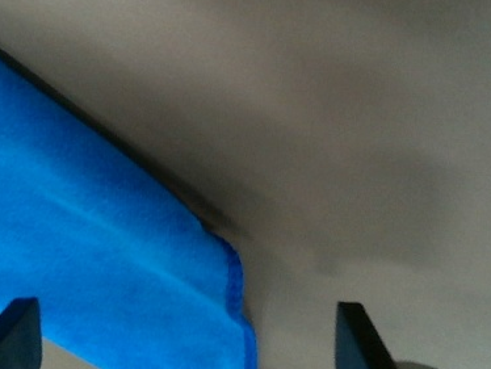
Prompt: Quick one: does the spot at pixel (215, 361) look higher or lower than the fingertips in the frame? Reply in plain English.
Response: The spot at pixel (215, 361) is lower in the frame.

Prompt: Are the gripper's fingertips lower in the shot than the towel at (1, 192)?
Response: Yes.

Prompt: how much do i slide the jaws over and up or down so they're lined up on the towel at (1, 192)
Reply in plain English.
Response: The lateral and vertical move bringing the gripper in line with the towel at (1, 192) is 6.8 cm to the left and 3.5 cm up.

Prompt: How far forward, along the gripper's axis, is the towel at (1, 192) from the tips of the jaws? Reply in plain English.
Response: The approach-axis offset between the TCP and the towel at (1, 192) is 1.9 cm.

